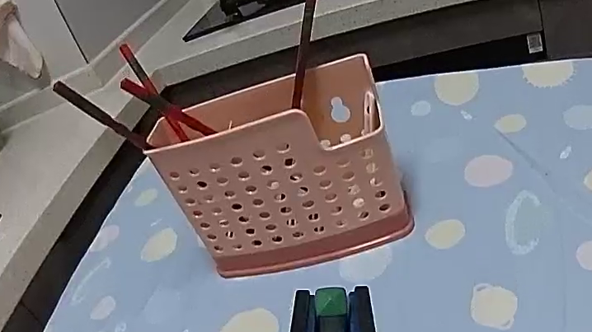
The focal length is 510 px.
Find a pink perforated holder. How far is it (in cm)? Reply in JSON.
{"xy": [282, 190], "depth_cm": 40.0}
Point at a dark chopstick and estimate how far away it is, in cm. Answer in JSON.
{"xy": [140, 142], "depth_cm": 38.4}
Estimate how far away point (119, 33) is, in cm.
101.4
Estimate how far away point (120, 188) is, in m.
0.730
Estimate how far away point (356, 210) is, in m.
0.418
